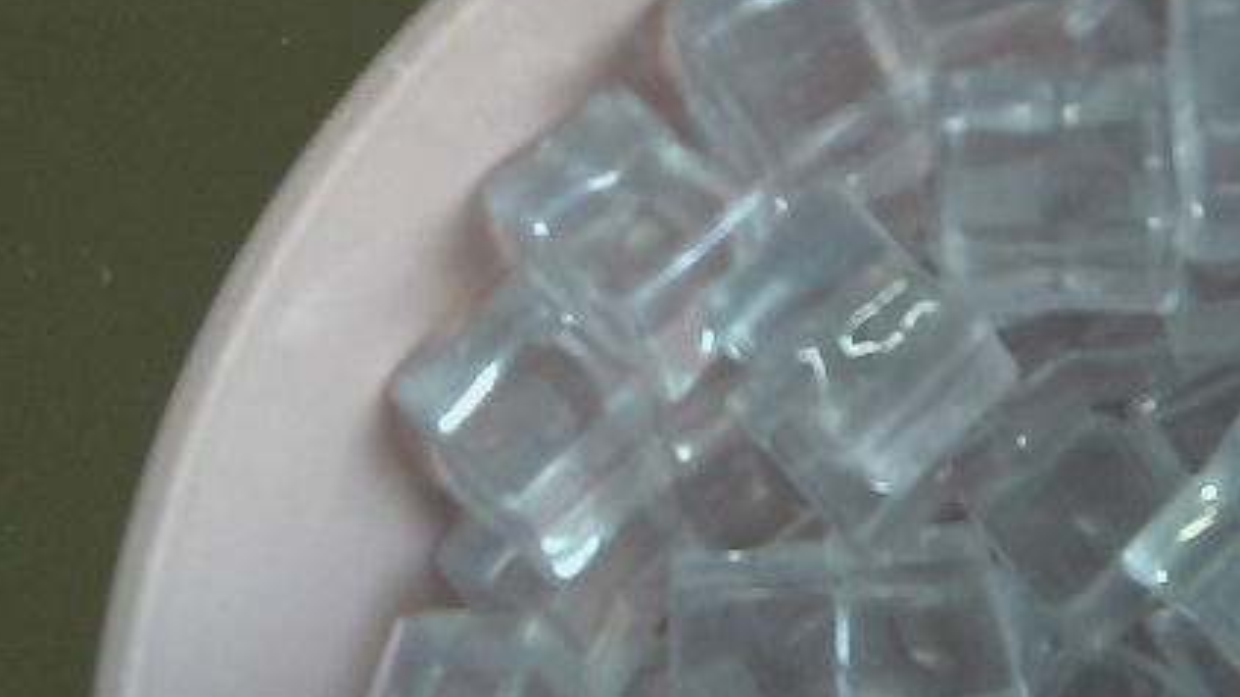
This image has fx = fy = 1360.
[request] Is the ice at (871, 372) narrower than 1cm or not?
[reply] no
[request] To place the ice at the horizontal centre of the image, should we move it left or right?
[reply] left
